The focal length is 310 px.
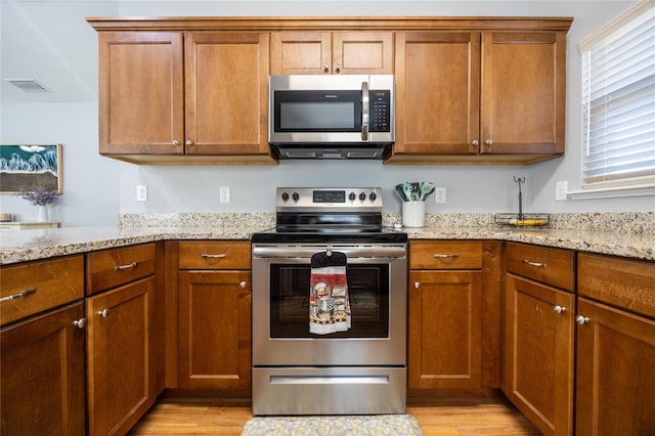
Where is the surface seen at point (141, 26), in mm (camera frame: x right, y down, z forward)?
(-1092, -1128, 1806)

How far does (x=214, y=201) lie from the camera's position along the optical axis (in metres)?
2.20

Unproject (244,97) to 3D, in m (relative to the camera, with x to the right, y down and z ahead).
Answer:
(-0.50, -0.72, 1.83)

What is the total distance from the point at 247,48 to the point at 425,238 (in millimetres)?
1501

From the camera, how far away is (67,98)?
14.4 feet

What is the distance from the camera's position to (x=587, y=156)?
1.70 m

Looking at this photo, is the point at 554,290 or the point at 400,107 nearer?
the point at 554,290

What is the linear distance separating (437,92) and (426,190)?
60 centimetres

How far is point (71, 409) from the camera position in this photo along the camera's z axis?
1.04 meters

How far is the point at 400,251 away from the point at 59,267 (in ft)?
4.46

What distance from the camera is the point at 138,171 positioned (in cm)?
221

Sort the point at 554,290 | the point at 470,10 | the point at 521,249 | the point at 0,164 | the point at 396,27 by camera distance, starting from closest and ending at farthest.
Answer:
the point at 554,290
the point at 521,249
the point at 396,27
the point at 470,10
the point at 0,164

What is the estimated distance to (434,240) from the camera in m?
1.60

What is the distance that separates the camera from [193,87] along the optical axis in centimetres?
183

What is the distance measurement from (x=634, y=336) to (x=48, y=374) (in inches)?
69.5

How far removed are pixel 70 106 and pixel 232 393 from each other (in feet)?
16.4

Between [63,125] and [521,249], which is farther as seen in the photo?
[63,125]

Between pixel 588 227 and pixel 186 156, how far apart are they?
92.0 inches

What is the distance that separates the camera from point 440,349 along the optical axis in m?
1.60

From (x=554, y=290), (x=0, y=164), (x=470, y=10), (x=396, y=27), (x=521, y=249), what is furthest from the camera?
(x=0, y=164)

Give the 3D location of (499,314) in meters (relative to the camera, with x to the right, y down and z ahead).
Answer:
(0.90, 0.51, 1.61)

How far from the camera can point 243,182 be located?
7.20 ft

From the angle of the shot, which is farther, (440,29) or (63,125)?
(63,125)
